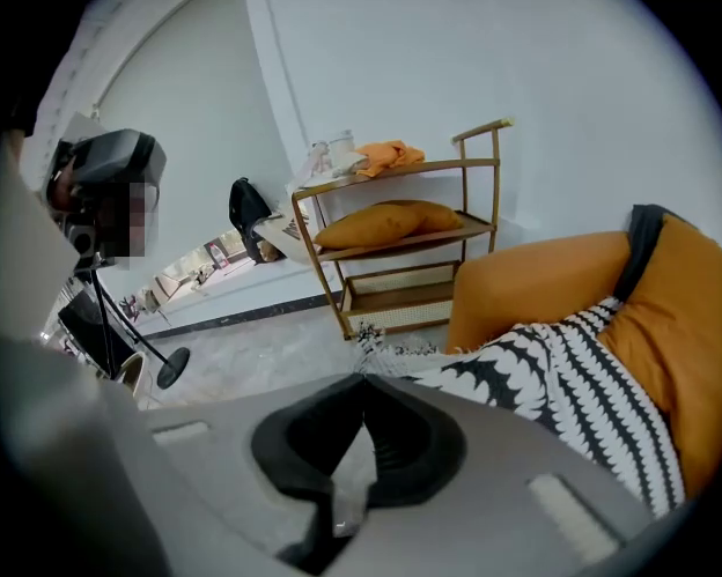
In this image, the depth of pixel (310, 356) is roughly 83 cm.
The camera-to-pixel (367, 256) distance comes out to 58 cm.
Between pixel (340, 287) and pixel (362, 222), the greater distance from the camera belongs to pixel (340, 287).
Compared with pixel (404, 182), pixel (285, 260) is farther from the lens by 20 cm.
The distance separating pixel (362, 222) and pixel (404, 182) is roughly 40 cm.
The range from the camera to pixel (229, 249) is 111 cm.
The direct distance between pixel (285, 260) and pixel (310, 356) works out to 52 cm.
